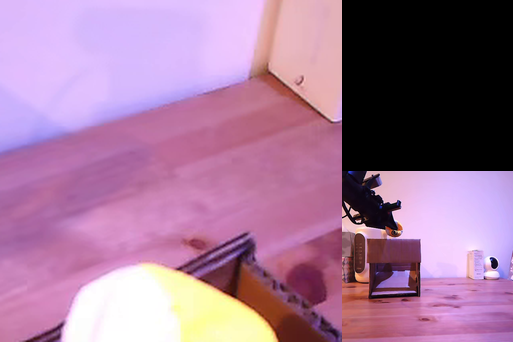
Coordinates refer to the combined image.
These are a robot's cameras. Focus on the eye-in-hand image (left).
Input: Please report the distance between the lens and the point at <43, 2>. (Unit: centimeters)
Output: Approximately 48.2 cm.
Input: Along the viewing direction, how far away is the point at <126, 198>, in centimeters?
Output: Roughly 50.0 cm from the viewpoint.
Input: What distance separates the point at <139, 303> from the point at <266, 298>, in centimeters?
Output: 11.2 cm or so.
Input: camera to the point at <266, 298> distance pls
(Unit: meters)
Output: Estimated at 0.211 m.
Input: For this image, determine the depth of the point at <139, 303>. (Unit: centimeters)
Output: 10.5 cm, roughly.
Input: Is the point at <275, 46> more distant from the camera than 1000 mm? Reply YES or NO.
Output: NO
